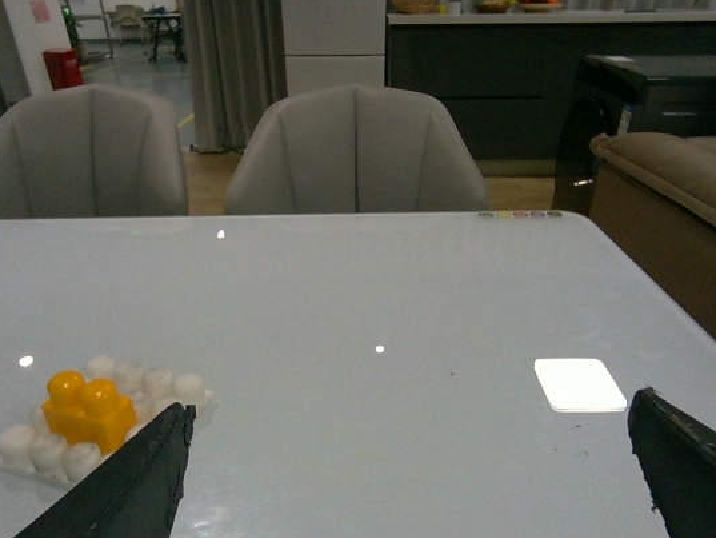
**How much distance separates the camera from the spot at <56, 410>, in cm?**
39.4 cm

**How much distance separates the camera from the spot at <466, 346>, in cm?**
57.0 cm

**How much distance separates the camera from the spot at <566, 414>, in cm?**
47.6 cm

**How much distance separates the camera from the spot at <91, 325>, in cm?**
59.6 cm

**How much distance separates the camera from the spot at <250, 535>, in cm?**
36.1 cm

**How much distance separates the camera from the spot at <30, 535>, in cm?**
6.5 cm

